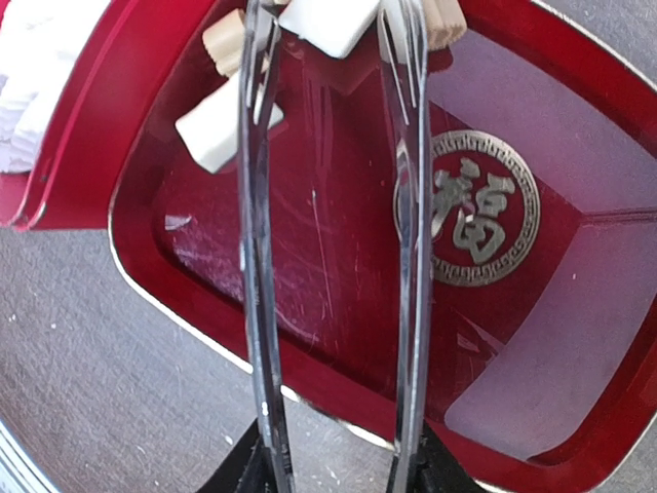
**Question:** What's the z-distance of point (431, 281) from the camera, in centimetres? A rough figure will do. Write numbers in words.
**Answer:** Twelve centimetres

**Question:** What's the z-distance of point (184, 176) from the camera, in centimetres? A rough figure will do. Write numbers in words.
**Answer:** Thirteen centimetres

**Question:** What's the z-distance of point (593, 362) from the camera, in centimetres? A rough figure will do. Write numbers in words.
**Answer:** Eleven centimetres

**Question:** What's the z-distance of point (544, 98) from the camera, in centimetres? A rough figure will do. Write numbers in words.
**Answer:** Eleven centimetres

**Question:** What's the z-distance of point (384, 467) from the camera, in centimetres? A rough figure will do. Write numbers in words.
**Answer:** Thirteen centimetres

